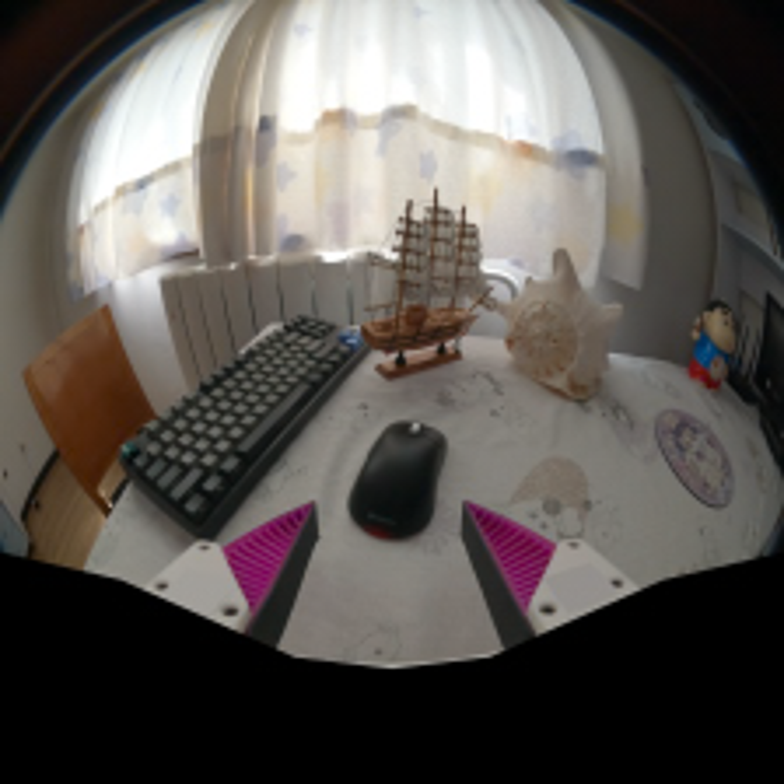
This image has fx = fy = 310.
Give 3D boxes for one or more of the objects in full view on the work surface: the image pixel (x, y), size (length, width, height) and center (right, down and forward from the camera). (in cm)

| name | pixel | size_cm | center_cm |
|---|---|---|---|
| black computer mouse | [393, 491] | [11.1, 6.4, 2.5] | [0.8, 7.0, 25.0] |

